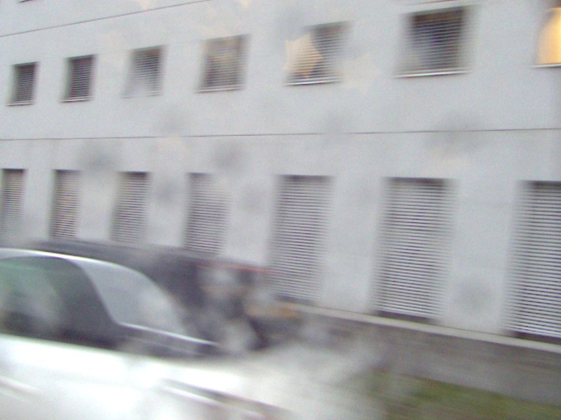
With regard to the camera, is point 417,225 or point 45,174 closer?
point 417,225

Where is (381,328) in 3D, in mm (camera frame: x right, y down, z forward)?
(2122, 2423, 11479)

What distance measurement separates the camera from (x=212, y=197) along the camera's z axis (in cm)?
1456

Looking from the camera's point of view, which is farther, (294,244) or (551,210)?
(294,244)

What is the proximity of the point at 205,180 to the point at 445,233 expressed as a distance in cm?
633

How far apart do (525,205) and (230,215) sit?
6661mm

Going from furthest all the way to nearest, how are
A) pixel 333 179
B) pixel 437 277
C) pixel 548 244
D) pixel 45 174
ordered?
1. pixel 45 174
2. pixel 333 179
3. pixel 437 277
4. pixel 548 244

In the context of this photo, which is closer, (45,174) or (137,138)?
(137,138)

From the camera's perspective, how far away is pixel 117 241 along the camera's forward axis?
15820 mm

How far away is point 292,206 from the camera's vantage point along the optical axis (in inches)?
529

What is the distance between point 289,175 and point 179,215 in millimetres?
3366

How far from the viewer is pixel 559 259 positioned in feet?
35.3

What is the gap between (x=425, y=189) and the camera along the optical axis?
1210cm

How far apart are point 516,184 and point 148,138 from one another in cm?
956

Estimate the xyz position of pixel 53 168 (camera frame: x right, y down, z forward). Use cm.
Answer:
(-727, -129, 1716)

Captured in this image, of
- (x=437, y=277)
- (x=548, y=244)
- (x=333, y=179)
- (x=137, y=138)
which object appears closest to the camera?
(x=548, y=244)

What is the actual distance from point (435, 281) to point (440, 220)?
124 centimetres

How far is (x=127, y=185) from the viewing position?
16.0 meters

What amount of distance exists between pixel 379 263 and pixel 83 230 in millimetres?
9205

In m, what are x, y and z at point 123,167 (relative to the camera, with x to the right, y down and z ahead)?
(-4.60, -1.20, 15.83)

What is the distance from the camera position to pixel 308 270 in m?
13.0

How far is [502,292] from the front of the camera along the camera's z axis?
35.8 ft

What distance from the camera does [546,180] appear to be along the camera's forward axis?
35.7ft
